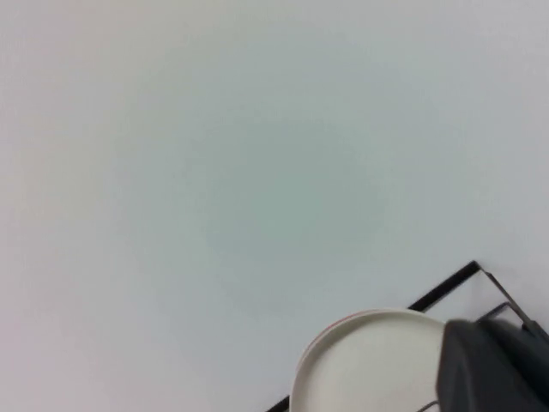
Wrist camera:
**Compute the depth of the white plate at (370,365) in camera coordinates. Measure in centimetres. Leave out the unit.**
46.1

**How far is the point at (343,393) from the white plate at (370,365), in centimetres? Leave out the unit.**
3.6

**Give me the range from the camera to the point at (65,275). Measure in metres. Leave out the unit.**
0.610

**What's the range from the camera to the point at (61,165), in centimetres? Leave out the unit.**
58.8

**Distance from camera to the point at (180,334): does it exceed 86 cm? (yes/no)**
no

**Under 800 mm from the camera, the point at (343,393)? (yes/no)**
yes

